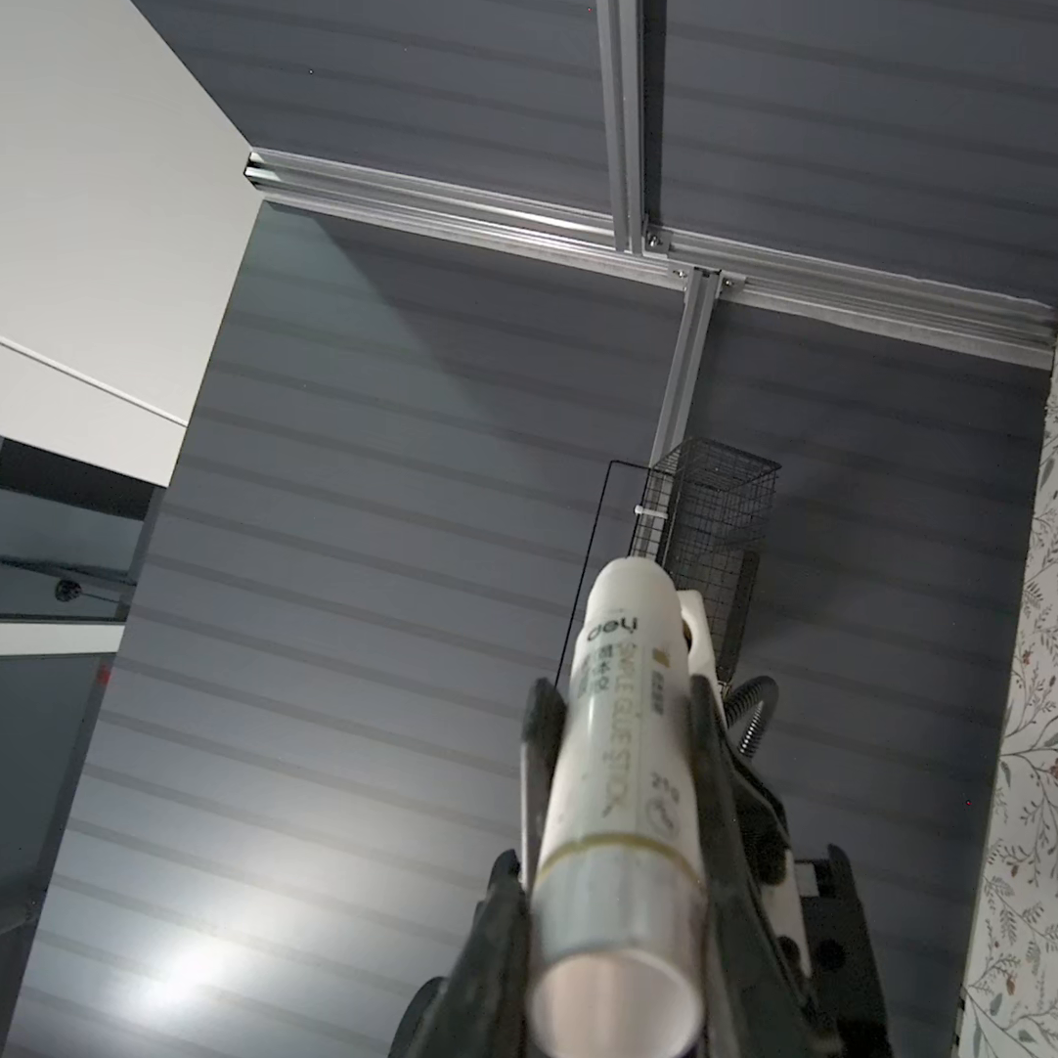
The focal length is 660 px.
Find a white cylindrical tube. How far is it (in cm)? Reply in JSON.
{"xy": [615, 1004], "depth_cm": 8.7}
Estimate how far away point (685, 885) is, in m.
0.10
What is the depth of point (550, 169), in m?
0.70
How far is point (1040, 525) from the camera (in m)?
0.62
